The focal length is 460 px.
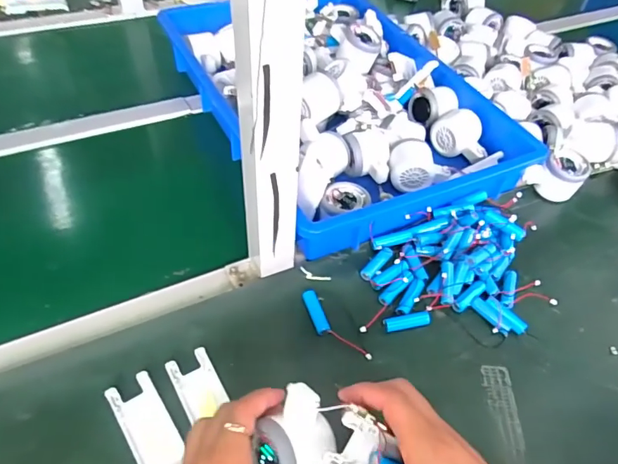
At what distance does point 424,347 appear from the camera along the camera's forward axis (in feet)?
1.576

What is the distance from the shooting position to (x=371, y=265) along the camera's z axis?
53.8 centimetres

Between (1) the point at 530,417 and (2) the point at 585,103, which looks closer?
(1) the point at 530,417

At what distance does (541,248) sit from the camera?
593 mm

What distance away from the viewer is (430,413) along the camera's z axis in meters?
0.316

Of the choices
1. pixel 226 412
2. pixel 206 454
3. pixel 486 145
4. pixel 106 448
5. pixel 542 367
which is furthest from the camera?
pixel 486 145

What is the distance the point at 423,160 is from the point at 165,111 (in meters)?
0.415

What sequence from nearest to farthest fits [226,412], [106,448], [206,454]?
[206,454] < [226,412] < [106,448]

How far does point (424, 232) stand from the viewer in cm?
56.3

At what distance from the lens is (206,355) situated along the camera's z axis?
1.493 ft

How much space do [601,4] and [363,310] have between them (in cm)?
143.9

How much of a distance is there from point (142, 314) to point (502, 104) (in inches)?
24.59

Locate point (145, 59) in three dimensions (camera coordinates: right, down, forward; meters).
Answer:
(-0.362, -0.379, 1.065)

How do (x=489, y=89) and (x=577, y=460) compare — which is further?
(x=489, y=89)

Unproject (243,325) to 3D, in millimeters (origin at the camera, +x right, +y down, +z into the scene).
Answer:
(-68, 97, 475)

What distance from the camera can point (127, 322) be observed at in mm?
480

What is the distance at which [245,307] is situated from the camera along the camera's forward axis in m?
0.488

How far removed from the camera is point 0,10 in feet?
3.052

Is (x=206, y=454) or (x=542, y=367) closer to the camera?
(x=206, y=454)

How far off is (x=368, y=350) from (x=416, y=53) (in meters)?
0.567

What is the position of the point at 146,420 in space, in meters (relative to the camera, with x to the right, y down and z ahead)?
(-0.147, 0.171, 0.412)

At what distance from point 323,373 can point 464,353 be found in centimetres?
15.5

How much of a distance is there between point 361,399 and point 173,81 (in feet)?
3.098
